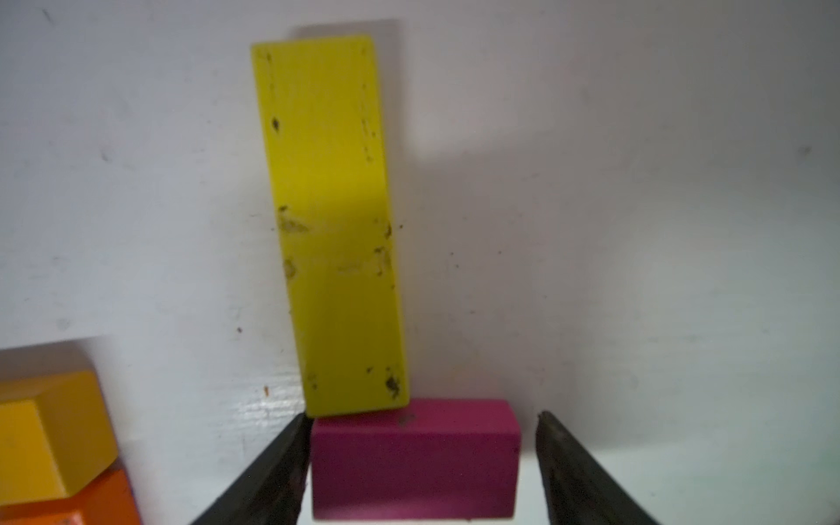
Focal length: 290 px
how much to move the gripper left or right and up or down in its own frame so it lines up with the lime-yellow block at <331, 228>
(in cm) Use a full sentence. The alignment correction needed for the lime-yellow block at <331, 228> in the end effector's frame is 2.2 cm to the left and 6.2 cm up.
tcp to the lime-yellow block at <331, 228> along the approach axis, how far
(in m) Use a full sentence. Counting only the direction the gripper points, the lime-yellow block at <331, 228> is ahead of the jaw tips by 0.006 m.
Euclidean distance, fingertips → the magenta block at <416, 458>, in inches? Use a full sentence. The distance separating the magenta block at <416, 458> from the fingertips is 0.7 in.
